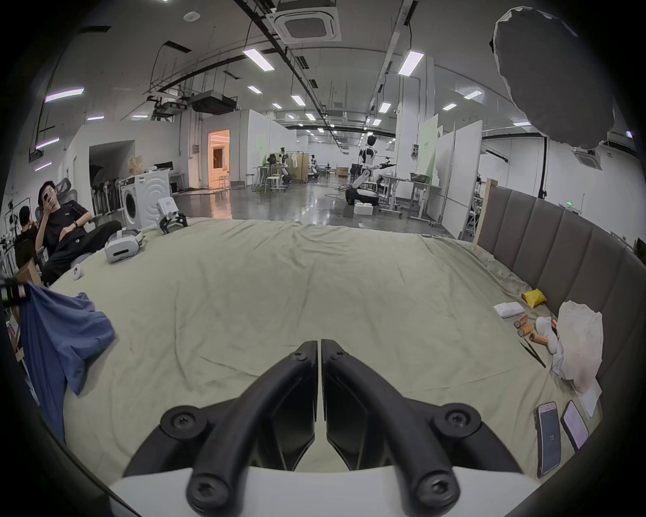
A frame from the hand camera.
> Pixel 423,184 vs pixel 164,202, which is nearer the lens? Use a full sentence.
Comparing how far pixel 423,184 and pixel 164,202 are from the camera, the nearer is pixel 164,202.
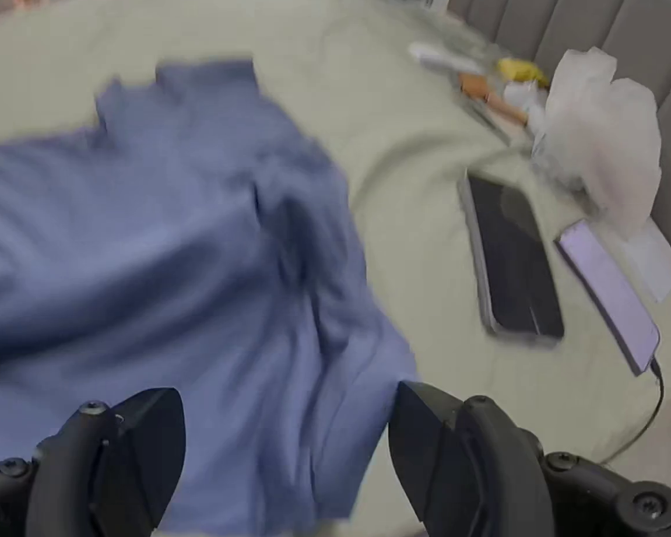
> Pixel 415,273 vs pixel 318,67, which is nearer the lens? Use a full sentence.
Comparing how far pixel 415,273 and pixel 318,67 are from the camera, the nearer is pixel 415,273.
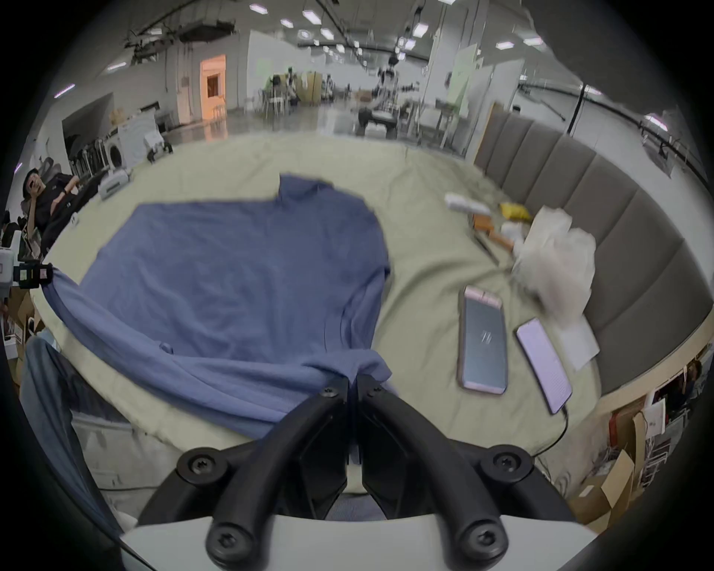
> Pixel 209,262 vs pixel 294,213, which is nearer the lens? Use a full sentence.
Comparing how far pixel 209,262 and pixel 294,213 are from the camera, the nearer is pixel 209,262.
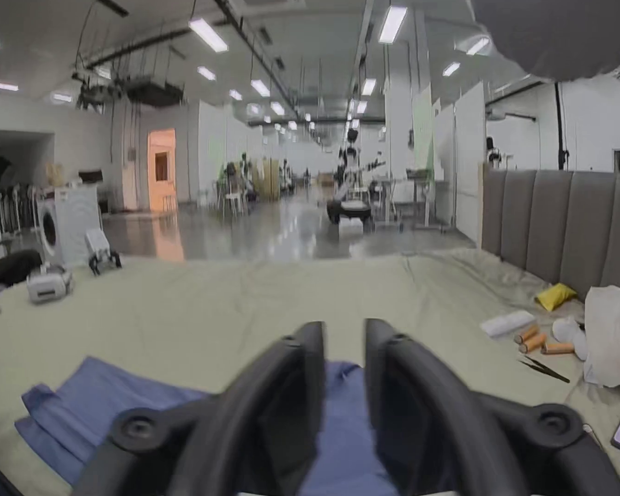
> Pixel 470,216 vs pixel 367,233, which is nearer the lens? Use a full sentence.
Comparing how far pixel 470,216 and pixel 367,233 are from the camera, the nearer is pixel 470,216.
